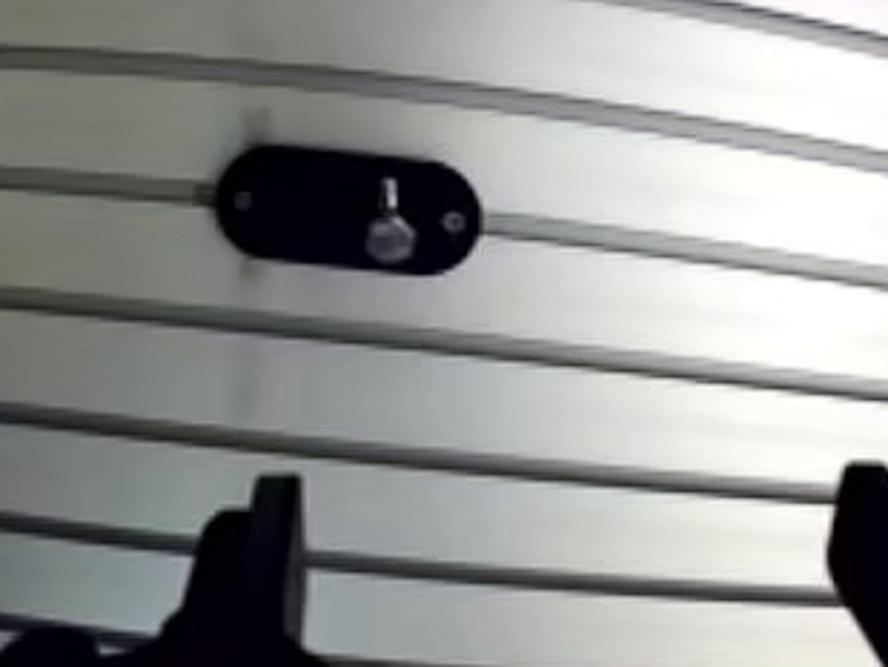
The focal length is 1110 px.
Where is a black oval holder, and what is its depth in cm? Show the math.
Pixel: (287, 207)
Endpoints: (210, 195), (483, 223)
Span in the image = √((483 - 210)² + (223 - 195)²) = 274 px
True span ≈ 10.7 cm
Depth = focal length × true span / span in the image = 1110 × 10.7 / 274 = 43.3 cm
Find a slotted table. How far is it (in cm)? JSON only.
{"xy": [605, 573], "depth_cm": 47.3}
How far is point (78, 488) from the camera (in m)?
0.46
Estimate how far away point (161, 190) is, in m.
0.44
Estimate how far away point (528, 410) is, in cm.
45.4
